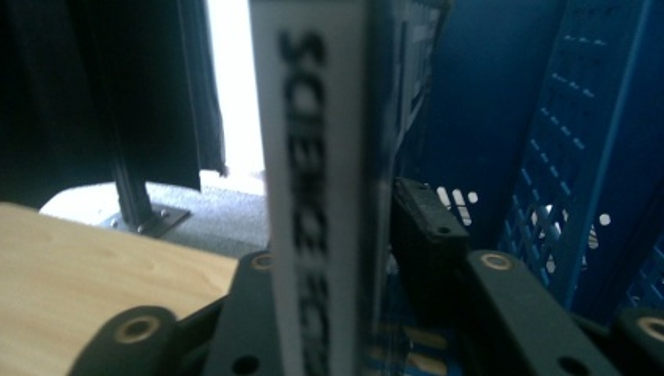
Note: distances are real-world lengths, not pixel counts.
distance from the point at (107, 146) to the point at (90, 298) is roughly 1.23m
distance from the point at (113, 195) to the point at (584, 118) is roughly 1.77m
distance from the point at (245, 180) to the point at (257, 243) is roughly 0.57m
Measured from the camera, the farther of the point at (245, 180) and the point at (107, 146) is the point at (245, 180).
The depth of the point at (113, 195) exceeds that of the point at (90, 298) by 1.21m.
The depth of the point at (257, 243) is 1.38m.
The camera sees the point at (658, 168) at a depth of 0.20m.
